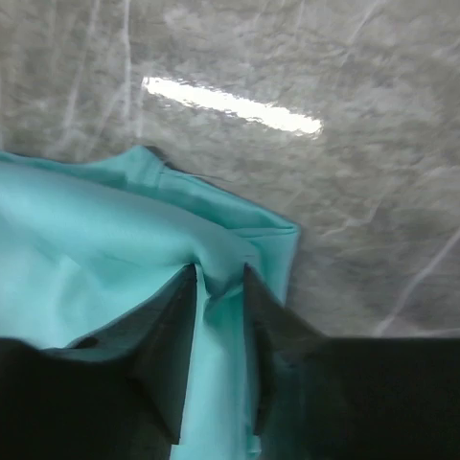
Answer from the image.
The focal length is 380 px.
gap fingertips the cloth located at (39,249) = 116 mm
